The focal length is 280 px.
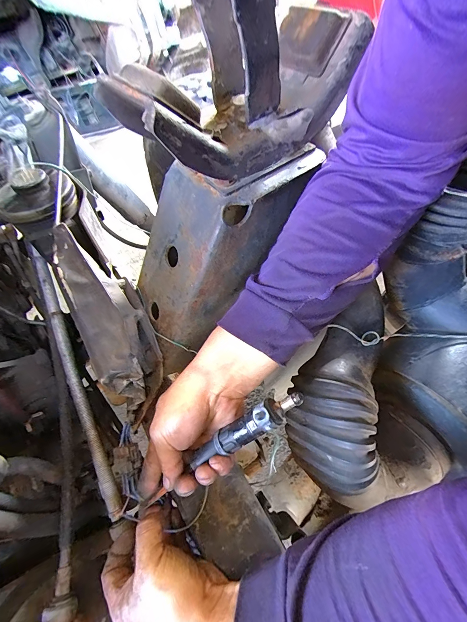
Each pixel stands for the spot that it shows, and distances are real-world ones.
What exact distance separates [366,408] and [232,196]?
0.264m

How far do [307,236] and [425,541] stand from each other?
0.793 ft

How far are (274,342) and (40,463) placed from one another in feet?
1.057

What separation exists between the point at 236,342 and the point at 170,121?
0.584 feet

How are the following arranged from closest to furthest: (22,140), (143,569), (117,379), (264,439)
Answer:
(143,569) < (117,379) < (264,439) < (22,140)

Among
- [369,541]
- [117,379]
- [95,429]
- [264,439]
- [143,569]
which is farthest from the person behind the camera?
[264,439]

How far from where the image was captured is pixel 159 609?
21.8 cm

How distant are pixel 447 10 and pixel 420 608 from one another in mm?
353

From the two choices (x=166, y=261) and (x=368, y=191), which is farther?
(x=166, y=261)

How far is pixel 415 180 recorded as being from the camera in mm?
237

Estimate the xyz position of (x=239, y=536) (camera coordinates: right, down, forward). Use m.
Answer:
(0.006, 0.228, 0.278)

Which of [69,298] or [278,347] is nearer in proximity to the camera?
[278,347]

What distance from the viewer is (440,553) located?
0.566 feet

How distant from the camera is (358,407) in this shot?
30.6 centimetres

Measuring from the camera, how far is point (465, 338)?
36.1 centimetres

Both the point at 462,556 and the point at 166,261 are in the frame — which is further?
the point at 166,261

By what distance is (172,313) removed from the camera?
1.094 feet

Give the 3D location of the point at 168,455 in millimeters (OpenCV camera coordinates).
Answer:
(-60, 135, 260)

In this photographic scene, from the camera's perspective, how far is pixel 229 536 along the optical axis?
10.97 inches

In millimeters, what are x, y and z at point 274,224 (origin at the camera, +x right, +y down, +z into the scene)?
(44, -93, 306)

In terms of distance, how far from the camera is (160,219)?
327mm

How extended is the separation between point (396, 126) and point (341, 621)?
0.353 meters

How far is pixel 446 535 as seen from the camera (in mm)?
177
